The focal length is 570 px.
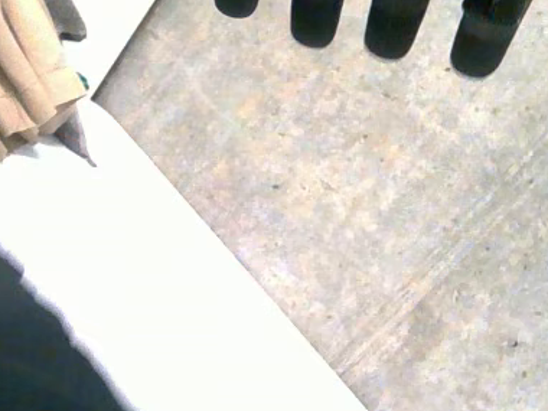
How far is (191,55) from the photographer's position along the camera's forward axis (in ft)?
2.670

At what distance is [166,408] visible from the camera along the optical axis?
0.365m

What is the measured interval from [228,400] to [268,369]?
0.306ft

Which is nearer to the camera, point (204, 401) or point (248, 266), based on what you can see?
point (204, 401)

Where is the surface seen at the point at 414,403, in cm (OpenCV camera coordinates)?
(14.1, 19.9, 57.7)

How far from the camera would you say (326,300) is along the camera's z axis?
0.644 metres

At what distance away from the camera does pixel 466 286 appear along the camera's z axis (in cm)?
57.7

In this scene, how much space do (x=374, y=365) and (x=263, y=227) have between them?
0.691 feet

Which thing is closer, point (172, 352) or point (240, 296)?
point (172, 352)

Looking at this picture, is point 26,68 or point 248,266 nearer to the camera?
point 26,68

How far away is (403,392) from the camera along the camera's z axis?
585 millimetres

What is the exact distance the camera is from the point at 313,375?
1.878ft

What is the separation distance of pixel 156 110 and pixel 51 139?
0.252 meters

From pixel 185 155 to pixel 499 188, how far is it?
403 mm

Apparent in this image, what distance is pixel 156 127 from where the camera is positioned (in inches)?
32.40

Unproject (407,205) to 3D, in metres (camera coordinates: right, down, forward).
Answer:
(0.140, 0.001, 0.622)

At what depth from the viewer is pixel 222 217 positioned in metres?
0.736

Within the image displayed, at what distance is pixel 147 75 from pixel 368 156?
381 mm

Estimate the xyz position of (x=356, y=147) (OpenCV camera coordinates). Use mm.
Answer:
(92, -64, 663)

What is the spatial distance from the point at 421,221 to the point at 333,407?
0.212m

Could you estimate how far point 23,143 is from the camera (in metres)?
0.515
